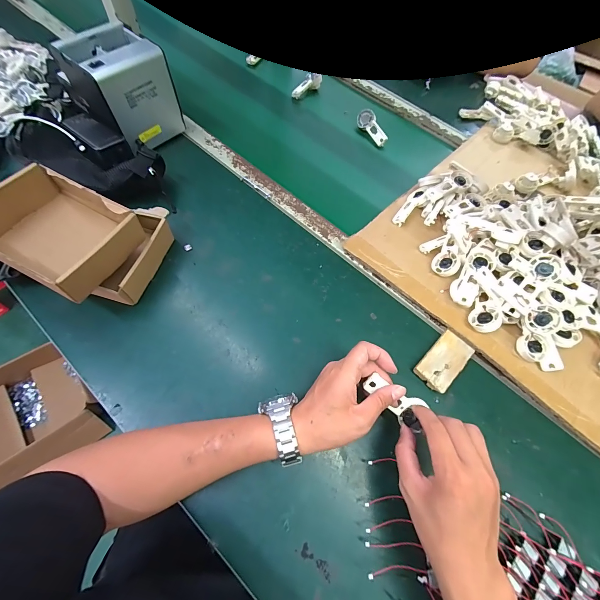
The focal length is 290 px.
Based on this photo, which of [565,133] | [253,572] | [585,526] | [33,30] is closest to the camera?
[253,572]

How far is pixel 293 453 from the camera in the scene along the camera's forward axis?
0.30 meters

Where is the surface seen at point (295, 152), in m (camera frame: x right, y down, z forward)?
(-0.009, -0.326, 0.650)

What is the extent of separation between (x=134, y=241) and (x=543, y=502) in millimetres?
636

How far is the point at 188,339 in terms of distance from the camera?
42.3 cm

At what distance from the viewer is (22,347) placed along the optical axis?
1019 mm

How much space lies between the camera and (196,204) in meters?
0.53

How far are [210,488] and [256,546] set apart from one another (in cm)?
8.0

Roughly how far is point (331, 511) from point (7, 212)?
1.872ft

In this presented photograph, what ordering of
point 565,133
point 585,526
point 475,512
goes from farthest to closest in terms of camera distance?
point 565,133 → point 585,526 → point 475,512

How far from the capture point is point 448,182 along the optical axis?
52.0 cm

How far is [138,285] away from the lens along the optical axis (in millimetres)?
429

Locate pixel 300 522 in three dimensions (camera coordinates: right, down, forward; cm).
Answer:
(0.0, 25.8, 34.0)

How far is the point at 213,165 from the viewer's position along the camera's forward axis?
0.58 metres

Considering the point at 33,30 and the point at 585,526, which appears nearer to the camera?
the point at 585,526

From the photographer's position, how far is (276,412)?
329mm

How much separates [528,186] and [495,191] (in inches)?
3.24

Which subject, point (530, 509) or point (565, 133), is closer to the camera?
point (530, 509)

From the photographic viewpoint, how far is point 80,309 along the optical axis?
40.8cm

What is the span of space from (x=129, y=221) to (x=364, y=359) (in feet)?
1.16

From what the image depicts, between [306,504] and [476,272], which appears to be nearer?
[306,504]

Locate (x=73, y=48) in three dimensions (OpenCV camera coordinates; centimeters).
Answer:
(-37.1, -41.1, 48.1)

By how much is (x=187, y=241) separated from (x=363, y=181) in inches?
14.78
